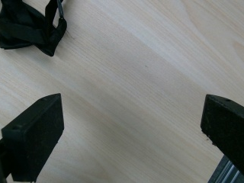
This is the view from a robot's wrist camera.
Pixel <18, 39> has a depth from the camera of 5.5 inches.
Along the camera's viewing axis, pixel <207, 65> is 7.1 inches out.
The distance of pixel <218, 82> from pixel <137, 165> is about 4.9 inches.
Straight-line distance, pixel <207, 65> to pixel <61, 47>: 6.0 inches.
